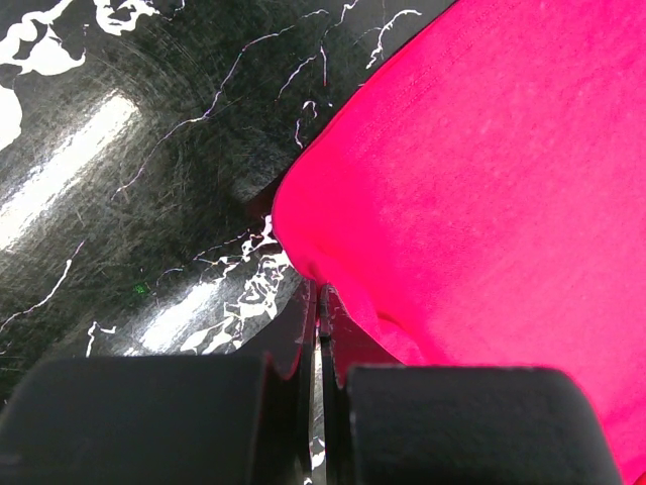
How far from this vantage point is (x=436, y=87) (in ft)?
0.677

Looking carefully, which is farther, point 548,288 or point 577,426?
point 548,288

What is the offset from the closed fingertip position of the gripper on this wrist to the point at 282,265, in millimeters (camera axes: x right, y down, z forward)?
(-20, -9, 57)

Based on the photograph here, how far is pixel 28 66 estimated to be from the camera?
15.2cm

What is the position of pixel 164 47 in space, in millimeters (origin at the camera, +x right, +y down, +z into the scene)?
(-68, -84, 166)

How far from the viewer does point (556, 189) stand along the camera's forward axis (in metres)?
0.253

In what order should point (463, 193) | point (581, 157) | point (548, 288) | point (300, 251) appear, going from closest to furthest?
point (300, 251) < point (463, 193) < point (581, 157) < point (548, 288)

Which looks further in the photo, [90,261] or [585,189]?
[585,189]

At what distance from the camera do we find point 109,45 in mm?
159

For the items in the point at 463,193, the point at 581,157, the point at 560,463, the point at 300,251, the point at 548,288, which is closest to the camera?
the point at 560,463

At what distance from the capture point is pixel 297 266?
0.200m

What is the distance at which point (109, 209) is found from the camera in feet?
0.568

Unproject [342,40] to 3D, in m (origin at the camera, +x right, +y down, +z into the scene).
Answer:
(0.009, -0.100, 0.190)

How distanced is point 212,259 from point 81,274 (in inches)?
2.27

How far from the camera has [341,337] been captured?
92 millimetres

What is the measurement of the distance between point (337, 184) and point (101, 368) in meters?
0.175

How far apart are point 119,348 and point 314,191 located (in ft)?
0.399

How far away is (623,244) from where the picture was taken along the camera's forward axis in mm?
287

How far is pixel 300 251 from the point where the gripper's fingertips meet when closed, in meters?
0.056

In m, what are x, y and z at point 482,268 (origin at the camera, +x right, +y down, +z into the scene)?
(0.101, 0.014, 0.251)

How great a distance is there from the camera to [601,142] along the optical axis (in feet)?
0.825

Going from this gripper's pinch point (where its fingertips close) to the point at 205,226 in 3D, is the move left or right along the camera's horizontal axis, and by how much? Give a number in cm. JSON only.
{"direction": "left", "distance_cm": 5.5}

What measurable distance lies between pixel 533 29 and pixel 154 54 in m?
0.198

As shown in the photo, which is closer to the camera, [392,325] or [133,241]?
[133,241]

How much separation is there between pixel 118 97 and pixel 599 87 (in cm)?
26.8

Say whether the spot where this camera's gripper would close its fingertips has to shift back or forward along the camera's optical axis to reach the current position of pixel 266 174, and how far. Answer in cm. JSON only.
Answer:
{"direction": "forward", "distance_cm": 4.3}

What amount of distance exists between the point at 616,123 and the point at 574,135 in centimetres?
3.4
